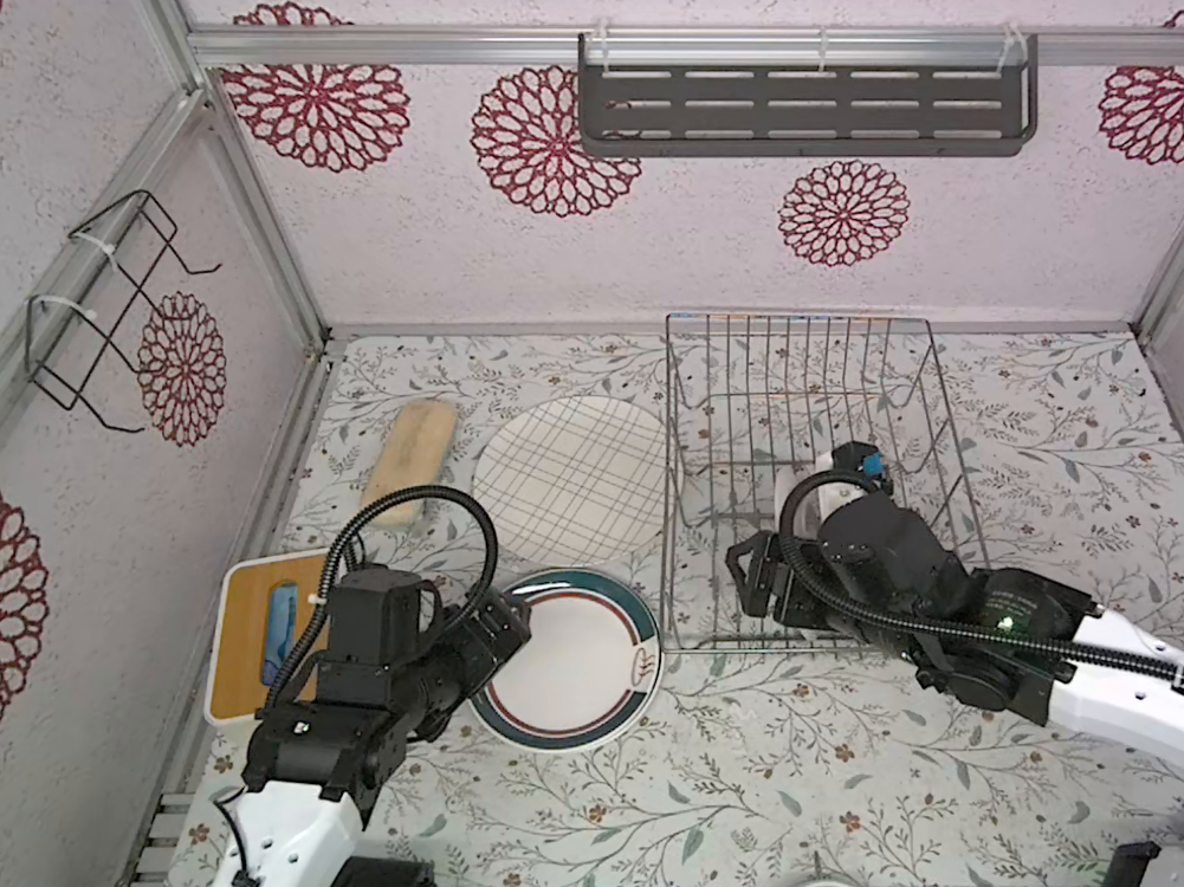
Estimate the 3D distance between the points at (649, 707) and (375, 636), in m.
0.36
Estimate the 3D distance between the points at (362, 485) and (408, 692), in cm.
47.8
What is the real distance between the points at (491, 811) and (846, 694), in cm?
36.8
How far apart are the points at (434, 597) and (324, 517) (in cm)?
45.2
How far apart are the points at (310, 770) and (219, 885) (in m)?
0.07
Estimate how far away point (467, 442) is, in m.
1.11
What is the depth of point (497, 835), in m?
0.82
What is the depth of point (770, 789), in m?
0.85
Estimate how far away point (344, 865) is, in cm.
66.0
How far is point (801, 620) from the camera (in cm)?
66.4
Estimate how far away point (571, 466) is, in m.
1.09
